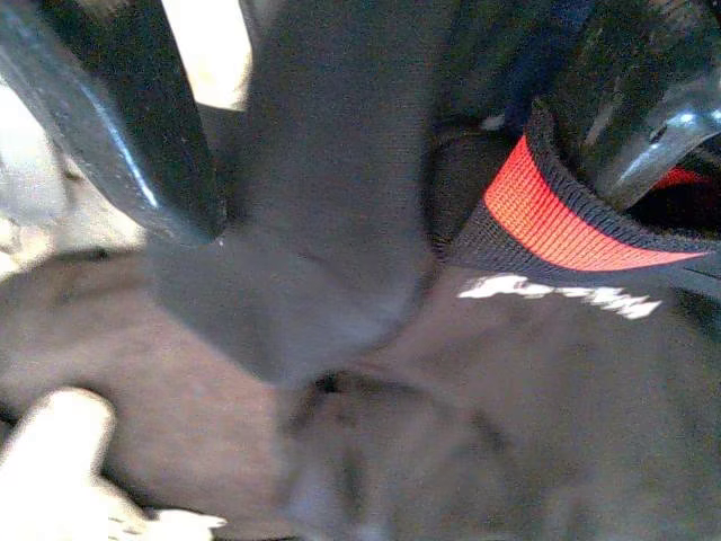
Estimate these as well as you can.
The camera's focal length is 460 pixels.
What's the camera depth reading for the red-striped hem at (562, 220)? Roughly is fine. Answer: Approximately 3 inches
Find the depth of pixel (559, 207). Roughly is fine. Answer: Approximately 3 inches
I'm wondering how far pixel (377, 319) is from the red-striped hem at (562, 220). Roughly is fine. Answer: Approximately 2 inches
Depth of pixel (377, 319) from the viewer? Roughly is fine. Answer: Approximately 4 inches
